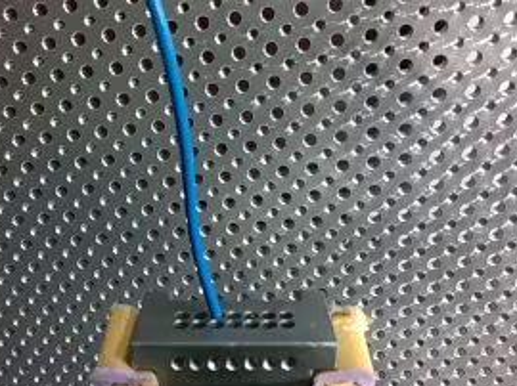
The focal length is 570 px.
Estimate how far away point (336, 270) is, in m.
0.42
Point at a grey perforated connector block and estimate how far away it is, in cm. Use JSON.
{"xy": [261, 348], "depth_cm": 10.9}
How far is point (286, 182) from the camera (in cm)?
39.5
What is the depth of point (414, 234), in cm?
40.3
